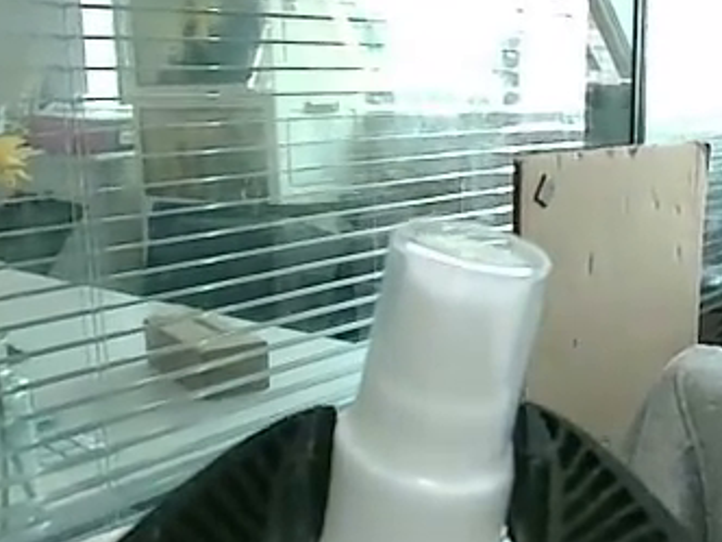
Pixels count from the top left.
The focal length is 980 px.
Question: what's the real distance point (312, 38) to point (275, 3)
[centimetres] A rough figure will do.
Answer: About 5cm

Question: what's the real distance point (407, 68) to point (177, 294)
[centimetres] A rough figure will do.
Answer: About 39cm

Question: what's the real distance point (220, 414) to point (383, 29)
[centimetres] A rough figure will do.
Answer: About 44cm

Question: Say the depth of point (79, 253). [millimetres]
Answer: About 806mm

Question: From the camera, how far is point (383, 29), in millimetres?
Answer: About 1051mm

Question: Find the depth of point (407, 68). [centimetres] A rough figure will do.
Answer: About 109cm

